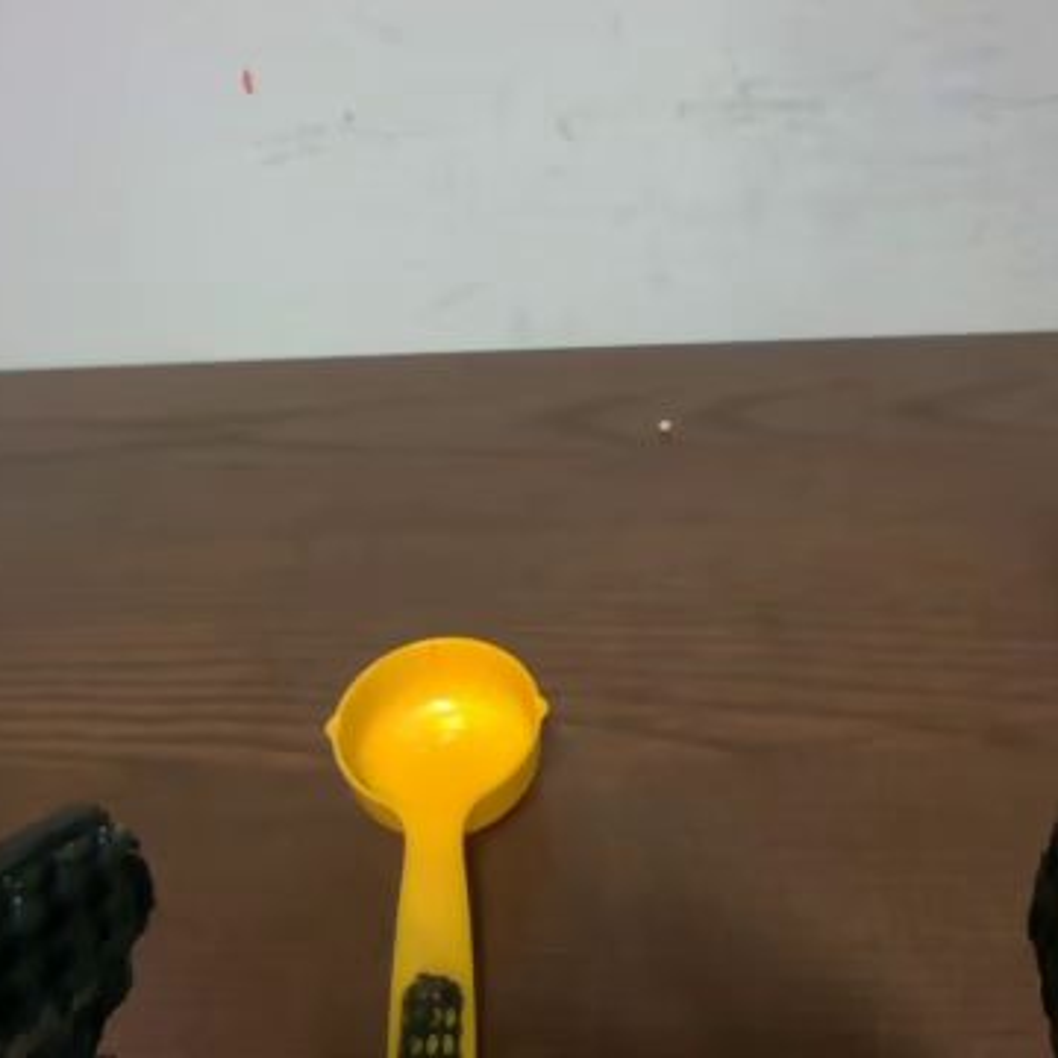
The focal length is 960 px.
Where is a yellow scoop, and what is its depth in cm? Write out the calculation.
Location: (436, 718)
Edge pixels: (391, 991), (449, 640)
Size in the image = √((449 − 391)² + (991 − 640)²) = 356 px
Actual size ≈ 11.0 cm
Distance = focal length × actual size ÷ size in the image = 960 × 11.0 ÷ 356 = 29.7 cm
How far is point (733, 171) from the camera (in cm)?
55.7
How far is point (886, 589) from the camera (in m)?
0.390
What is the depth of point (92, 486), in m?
0.487
